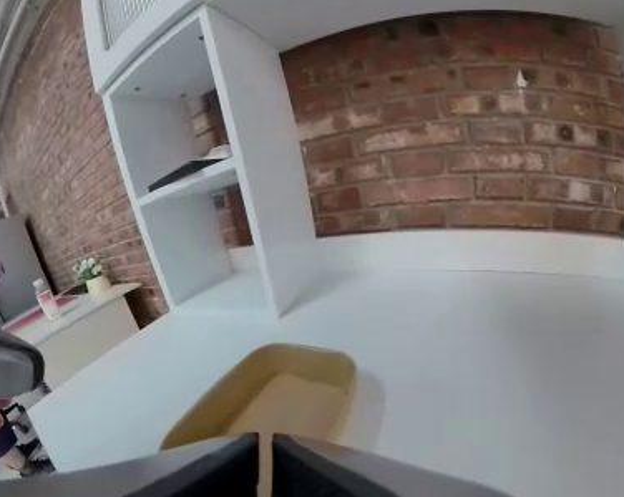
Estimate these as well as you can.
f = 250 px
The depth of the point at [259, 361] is 241 mm.
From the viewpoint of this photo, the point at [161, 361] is 319 mm away.
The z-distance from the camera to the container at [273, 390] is 235 mm.
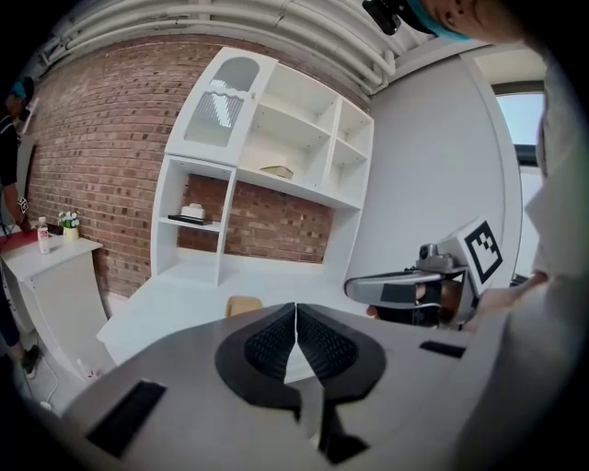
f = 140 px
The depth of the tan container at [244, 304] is 464 mm.
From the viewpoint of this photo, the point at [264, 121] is 618 mm away.
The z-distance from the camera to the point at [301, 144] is 806 mm.
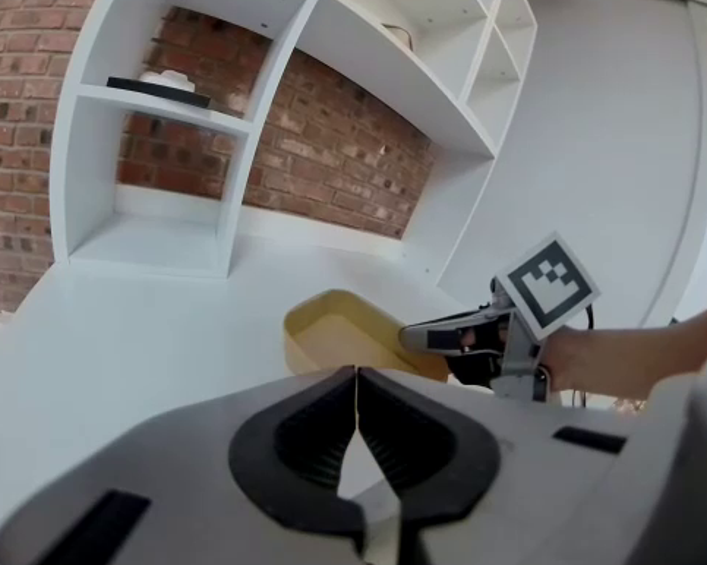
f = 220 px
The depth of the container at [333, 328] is 277 mm.
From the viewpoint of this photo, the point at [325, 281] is 520 mm away.
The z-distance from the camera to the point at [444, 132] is 608 mm.
